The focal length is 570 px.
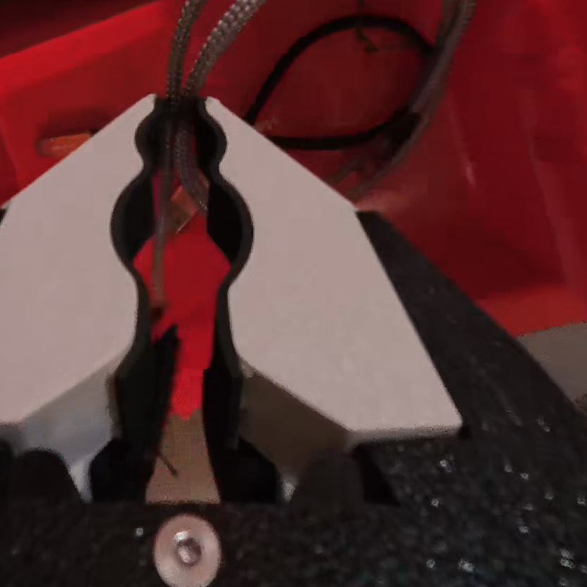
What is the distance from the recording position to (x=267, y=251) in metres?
0.089

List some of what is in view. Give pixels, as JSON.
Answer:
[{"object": "thin black cable", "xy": [316, 69]}, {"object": "orange plug", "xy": [65, 138]}]

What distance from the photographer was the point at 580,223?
181 millimetres

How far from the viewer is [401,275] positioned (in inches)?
3.52

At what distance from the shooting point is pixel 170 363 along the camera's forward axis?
22.2 centimetres

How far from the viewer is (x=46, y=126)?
223 mm

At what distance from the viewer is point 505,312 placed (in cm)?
20.3
